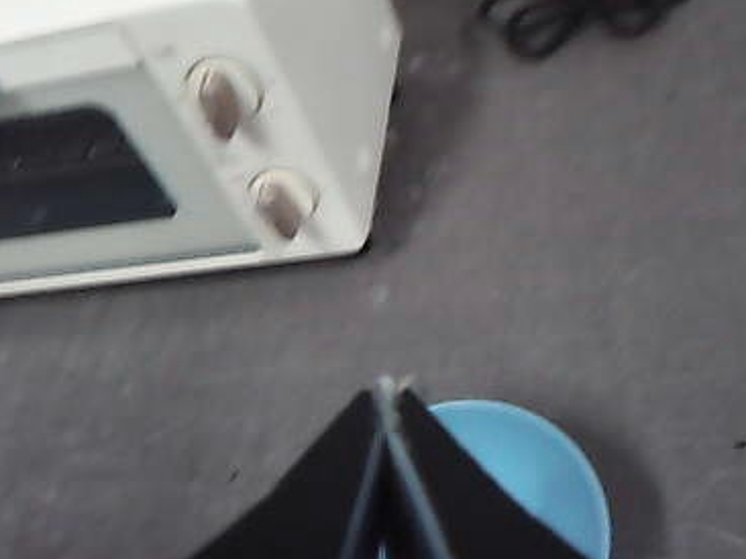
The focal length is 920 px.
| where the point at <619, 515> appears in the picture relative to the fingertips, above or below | below |
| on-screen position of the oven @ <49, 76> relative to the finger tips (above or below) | above |
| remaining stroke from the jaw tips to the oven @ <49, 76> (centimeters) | 33.0 |
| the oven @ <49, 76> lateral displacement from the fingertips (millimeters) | left 164 |
